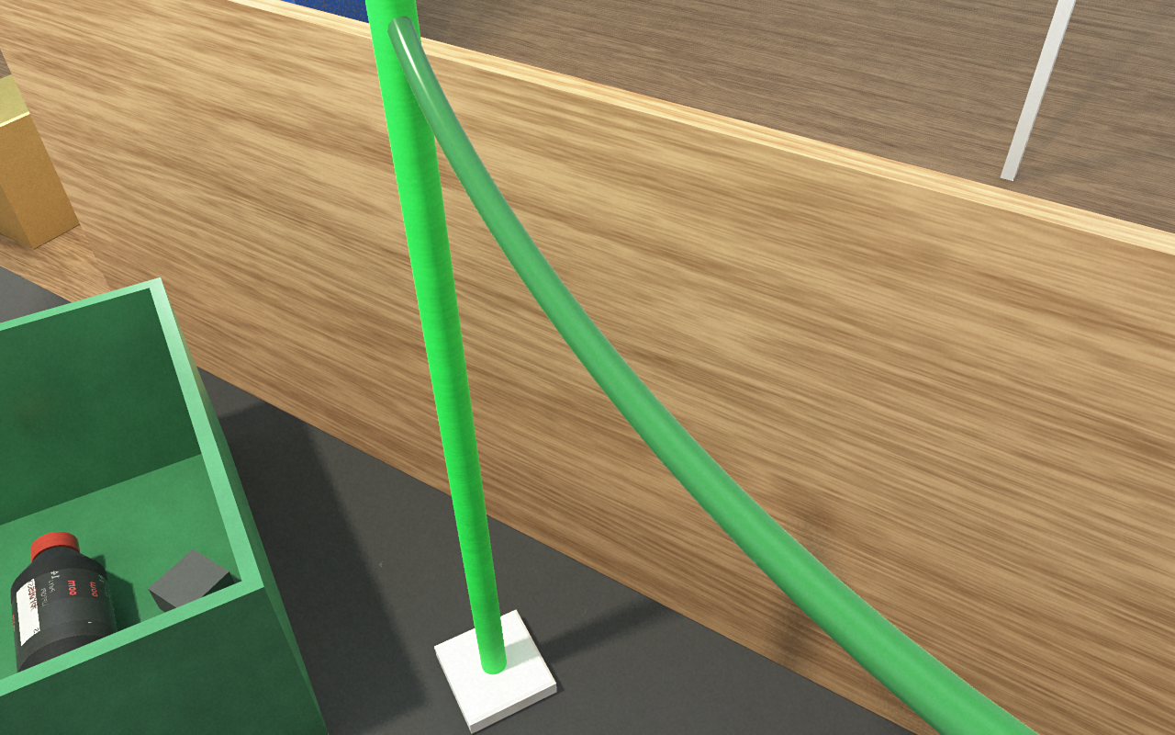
I want to know how far the block at (189, 582) is from the camera.
A. 374 millimetres
B. 633 millimetres
B
Is point (633, 55) more in the foreground than point (312, 591)?
A. Yes
B. No
B
Need depth of point (80, 559) from the camera.
A. 120 millimetres
B. 617 millimetres
C. 207 millimetres
D. 357 millimetres
B
Please report the distance between the lens and point (722, 170).
A. 539 millimetres
B. 1106 millimetres
A
How far is point (508, 710) from me, looking through this camera?
A. 580 millimetres
B. 1266 millimetres
A
delta depth point (29, 118) vs point (218, 688)?
A. 201 millimetres
B. 1687 millimetres
C. 830 millimetres
D. 409 millimetres
B
Straight-line distance, point (722, 170) to point (80, 559)?
A. 764 millimetres
B. 495 millimetres
B
